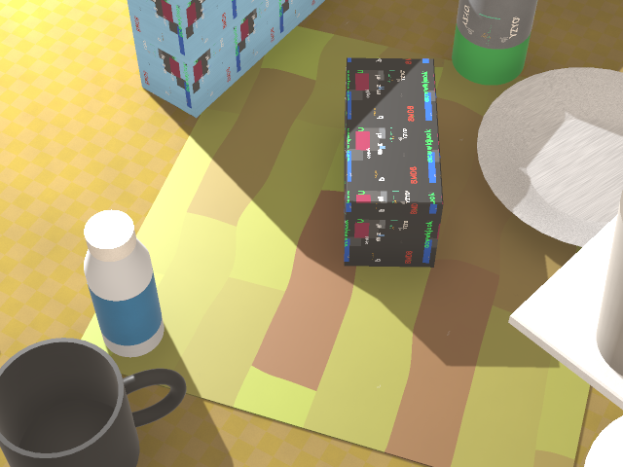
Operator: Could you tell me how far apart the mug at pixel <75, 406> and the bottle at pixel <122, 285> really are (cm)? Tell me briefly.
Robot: distance from the mug at pixel <75, 406> to the bottle at pixel <122, 285> is roughly 9.7 cm
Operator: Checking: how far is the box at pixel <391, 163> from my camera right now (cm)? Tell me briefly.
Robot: The box at pixel <391, 163> is at a depth of 76.3 cm.
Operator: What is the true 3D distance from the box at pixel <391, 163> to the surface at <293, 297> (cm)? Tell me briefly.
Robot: The box at pixel <391, 163> and the surface at <293, 297> sit about 11.6 cm from each other.
